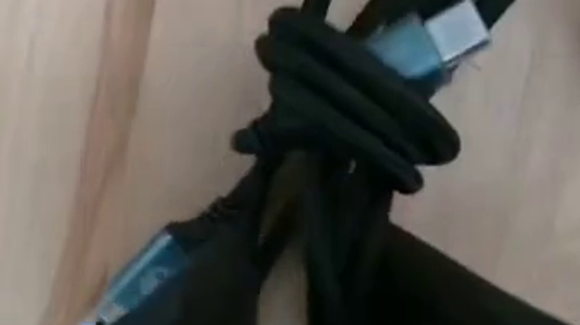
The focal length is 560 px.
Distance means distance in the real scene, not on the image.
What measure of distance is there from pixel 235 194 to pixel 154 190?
0.73 inches

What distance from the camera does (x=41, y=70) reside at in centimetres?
10.6

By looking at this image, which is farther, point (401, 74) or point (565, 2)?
point (565, 2)

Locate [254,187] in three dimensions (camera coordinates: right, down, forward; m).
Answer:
(-0.007, 0.004, 0.096)

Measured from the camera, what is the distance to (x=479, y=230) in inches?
4.51

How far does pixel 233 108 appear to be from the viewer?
0.109 m

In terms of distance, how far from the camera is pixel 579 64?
11.4 cm

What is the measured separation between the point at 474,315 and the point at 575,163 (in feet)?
0.207

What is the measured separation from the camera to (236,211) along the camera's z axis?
4.08 inches

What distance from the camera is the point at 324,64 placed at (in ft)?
0.269

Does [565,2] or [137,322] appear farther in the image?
[565,2]

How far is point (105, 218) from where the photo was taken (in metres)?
0.109

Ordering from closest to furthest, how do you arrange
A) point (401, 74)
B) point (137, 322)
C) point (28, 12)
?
point (137, 322)
point (401, 74)
point (28, 12)

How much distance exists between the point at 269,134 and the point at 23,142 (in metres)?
0.054

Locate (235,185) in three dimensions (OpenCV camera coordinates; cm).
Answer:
(-1.1, 0.4, 10.9)

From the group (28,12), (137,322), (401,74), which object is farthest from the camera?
(28,12)

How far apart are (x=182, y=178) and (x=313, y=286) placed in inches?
1.45

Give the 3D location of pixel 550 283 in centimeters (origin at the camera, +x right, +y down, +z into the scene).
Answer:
(5.3, 2.5, 11.8)

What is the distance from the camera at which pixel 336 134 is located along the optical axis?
0.082 m

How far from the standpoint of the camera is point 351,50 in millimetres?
81

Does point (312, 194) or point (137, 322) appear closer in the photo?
point (137, 322)

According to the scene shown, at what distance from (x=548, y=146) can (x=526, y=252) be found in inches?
0.86
